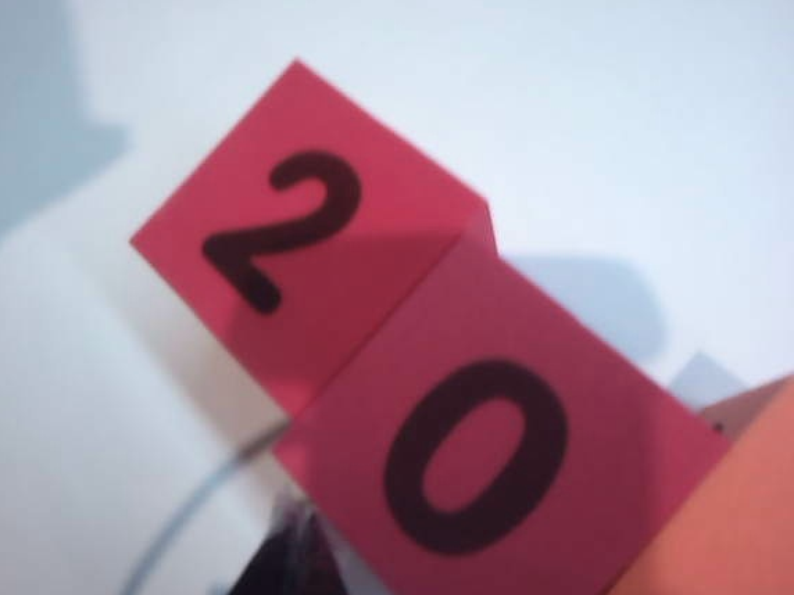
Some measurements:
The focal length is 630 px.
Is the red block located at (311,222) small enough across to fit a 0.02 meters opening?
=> No.
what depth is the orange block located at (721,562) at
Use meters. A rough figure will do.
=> 0.08 meters.
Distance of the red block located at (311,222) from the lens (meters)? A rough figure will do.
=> 0.11 meters.
